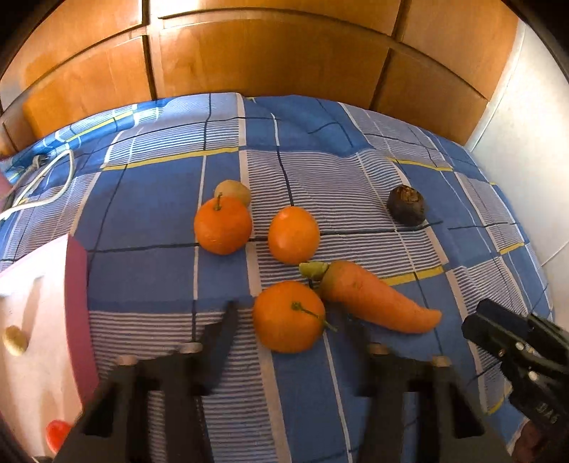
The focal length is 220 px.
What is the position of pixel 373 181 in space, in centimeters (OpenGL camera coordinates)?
(9.8, 7.2, -21.3)

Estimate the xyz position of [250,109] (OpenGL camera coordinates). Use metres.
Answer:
(-0.038, 0.169, -0.227)

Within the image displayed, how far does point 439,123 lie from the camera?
0.361 m

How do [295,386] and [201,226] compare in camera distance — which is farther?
[201,226]

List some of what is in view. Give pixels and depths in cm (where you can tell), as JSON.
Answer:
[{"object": "carrot", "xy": [373, 297], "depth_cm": 12.0}, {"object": "pink-rimmed white tray", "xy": [76, 285]}, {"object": "small yellowish fruit", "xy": [233, 191]}, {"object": "dark round fruit", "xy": [406, 206], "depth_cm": 17.7}, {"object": "white cord", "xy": [72, 168]}, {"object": "white wall", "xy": [523, 142]}]

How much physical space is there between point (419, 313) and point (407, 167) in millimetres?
204

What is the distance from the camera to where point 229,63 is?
232 mm

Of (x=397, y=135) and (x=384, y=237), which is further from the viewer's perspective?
(x=397, y=135)

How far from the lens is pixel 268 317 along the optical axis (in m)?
0.104

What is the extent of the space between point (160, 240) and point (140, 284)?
3.8 cm

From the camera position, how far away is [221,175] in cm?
19.1

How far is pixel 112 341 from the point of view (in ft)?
0.335

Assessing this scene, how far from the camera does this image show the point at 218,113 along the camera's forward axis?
0.225 meters

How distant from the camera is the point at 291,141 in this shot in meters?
0.223

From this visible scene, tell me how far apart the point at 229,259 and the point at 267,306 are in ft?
0.184

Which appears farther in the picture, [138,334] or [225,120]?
[225,120]

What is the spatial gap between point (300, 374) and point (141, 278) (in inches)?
4.87

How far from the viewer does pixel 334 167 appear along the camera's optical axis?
214 millimetres
